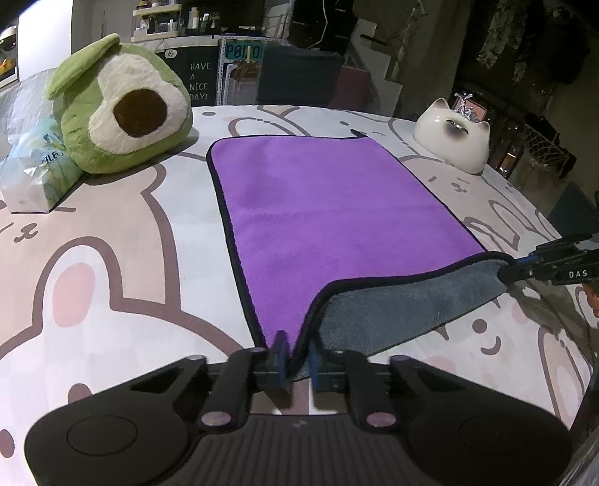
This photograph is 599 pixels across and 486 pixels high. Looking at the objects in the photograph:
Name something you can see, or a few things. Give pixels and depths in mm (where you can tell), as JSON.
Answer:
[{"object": "purple towel", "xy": [330, 209], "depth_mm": 274}, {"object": "white ceramic cat", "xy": [455, 137], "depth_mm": 443}, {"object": "green avocado plush", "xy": [120, 105], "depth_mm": 217}, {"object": "tablecloth", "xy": [112, 262], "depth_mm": 190}, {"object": "plastic tissue pack", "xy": [34, 176]}]

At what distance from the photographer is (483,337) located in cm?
20.9

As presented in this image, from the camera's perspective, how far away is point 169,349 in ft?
0.518

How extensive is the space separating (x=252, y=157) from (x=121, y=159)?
0.158m

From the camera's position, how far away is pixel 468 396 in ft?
0.203

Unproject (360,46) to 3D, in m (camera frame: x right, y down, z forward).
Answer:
(0.473, -1.728, 1.571)

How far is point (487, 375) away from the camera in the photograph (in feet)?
0.601

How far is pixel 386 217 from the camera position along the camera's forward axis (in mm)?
289

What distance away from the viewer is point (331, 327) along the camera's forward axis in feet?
0.547

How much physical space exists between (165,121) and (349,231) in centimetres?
24.8

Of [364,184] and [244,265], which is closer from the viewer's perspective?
[244,265]

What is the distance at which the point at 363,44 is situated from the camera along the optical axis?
1564 mm

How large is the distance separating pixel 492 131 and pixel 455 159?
100.51 inches

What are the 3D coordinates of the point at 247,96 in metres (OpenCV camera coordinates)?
(-0.363, -1.250, 1.672)

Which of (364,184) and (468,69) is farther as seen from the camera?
(468,69)

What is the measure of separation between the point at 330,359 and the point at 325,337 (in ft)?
0.182

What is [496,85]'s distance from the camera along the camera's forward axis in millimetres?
1749

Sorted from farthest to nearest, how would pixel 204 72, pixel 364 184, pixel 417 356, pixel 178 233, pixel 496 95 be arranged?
pixel 496 95 > pixel 204 72 > pixel 364 184 > pixel 178 233 > pixel 417 356
